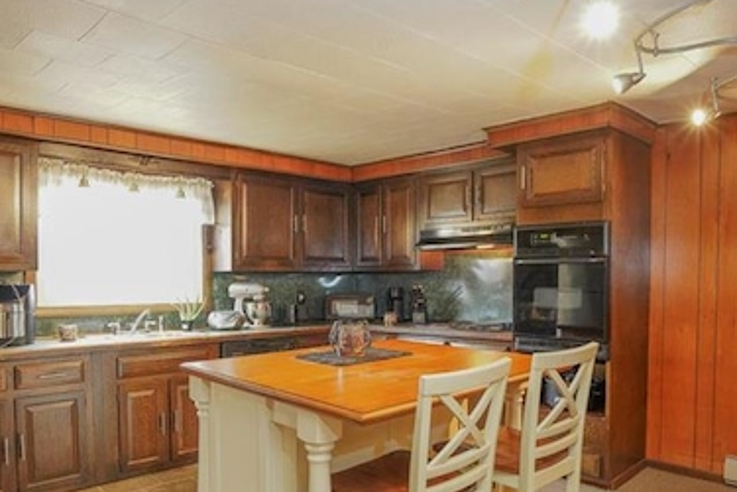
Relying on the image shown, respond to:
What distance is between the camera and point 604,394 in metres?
3.43

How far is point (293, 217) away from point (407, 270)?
3.44 ft

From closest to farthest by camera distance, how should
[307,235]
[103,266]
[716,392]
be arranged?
1. [716,392]
2. [103,266]
3. [307,235]

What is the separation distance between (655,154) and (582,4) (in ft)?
6.76

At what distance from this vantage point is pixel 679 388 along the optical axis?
12.1ft

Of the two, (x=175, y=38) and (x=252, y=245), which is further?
(x=252, y=245)

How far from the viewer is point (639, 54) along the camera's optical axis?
95.3 inches

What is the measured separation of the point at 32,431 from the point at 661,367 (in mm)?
3865

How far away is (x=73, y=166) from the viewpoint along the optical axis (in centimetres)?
397

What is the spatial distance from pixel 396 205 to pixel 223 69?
8.00ft

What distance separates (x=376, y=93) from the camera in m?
3.19

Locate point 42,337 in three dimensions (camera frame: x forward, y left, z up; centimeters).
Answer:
(386, 211, -60)

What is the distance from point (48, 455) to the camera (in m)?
3.39

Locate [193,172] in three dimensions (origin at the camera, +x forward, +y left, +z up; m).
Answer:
(4.45, 1.28, 0.53)

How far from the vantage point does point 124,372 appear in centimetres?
368

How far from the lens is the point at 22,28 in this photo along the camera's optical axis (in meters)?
2.39

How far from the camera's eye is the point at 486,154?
4.39 metres

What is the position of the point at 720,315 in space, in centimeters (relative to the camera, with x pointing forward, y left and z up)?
(354, -217, -43)

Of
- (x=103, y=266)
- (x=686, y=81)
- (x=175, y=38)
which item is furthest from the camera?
(x=103, y=266)

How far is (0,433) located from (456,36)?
3.12m

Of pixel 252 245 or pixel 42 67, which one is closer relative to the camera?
pixel 42 67

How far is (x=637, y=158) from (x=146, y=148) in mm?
3205

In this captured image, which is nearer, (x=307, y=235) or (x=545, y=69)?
(x=545, y=69)
